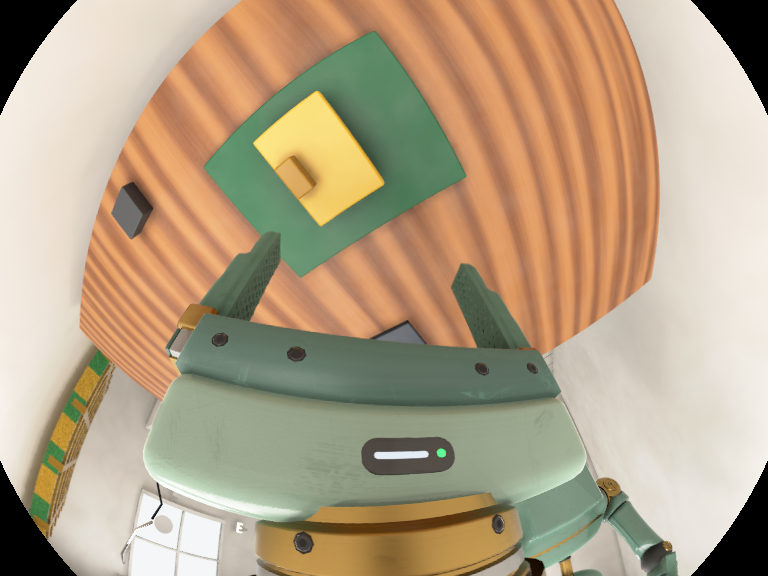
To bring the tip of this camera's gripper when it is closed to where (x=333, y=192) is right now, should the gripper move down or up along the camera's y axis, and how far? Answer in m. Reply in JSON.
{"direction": "up", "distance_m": 0.057}

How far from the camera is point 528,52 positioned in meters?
0.139

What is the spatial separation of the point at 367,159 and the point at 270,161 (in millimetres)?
74

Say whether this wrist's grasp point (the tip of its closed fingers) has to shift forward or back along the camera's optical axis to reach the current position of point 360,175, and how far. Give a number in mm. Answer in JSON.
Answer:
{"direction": "forward", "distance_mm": 24}

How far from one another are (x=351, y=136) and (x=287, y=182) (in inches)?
2.22

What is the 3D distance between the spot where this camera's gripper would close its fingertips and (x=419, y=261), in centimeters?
12.9

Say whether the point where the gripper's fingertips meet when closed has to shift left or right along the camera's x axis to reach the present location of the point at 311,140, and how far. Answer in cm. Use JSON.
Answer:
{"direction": "left", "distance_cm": 4.5}

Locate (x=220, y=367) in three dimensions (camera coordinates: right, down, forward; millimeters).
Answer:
(-37, 18, 48)

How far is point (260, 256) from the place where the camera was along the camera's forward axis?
0.366ft

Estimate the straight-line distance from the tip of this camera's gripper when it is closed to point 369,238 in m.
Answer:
0.106

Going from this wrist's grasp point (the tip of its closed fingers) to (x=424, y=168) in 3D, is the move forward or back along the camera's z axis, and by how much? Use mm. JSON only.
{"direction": "forward", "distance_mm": 55}

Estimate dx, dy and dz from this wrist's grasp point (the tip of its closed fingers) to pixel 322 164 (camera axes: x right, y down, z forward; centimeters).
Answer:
(-3.8, -7.5, 1.7)

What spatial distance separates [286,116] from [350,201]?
84mm

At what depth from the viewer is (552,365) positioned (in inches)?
78.24

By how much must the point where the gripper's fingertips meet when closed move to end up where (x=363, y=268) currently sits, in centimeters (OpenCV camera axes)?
(-1.5, -0.5, 12.0)

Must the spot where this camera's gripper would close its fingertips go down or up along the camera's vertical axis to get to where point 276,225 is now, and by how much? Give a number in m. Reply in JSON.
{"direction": "up", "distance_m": 0.045}

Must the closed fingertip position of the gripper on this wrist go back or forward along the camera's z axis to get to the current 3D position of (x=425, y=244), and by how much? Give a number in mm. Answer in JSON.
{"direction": "forward", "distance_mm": 108}

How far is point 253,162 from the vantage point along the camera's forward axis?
18.9 centimetres

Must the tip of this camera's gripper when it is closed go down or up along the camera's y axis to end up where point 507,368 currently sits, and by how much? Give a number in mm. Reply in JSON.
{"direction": "down", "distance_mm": 41}

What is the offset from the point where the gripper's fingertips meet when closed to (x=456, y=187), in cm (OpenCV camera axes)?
(7.7, -8.1, 7.4)
